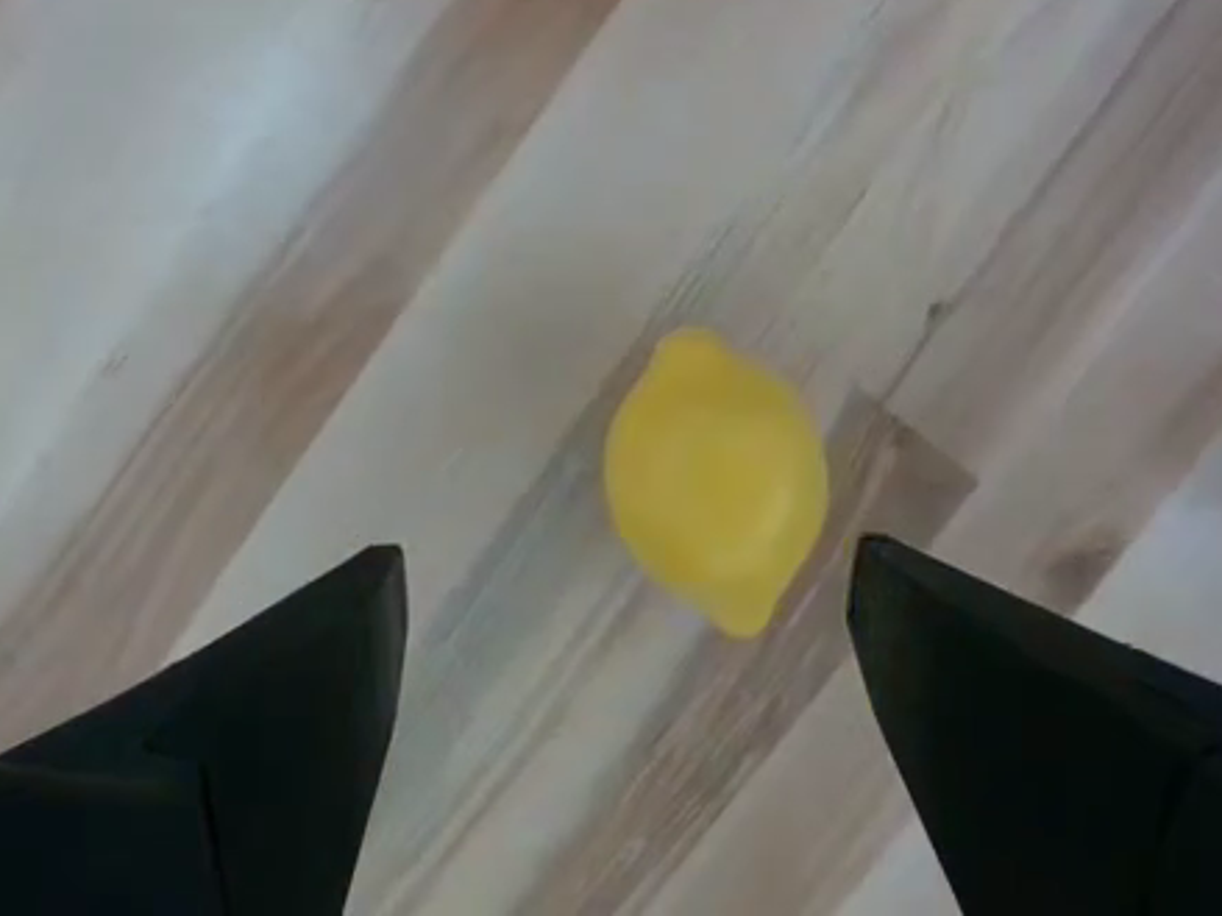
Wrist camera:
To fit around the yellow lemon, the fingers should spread 5 centimetres.
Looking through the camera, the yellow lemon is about 16 centimetres away.
